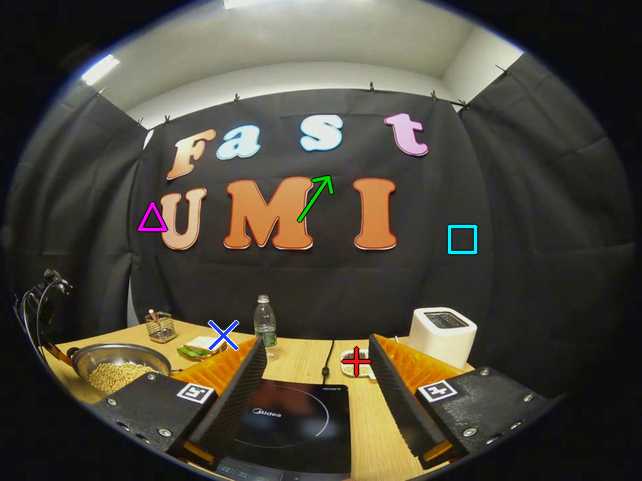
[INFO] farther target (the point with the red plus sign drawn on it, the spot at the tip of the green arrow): spot at the tip of the green arrow
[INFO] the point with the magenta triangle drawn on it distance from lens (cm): 83.1
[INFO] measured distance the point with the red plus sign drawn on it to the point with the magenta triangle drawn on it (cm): 108.6
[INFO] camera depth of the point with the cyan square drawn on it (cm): 63.5
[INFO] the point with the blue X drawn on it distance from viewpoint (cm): 67.6
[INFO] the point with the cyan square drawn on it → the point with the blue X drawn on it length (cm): 92.9
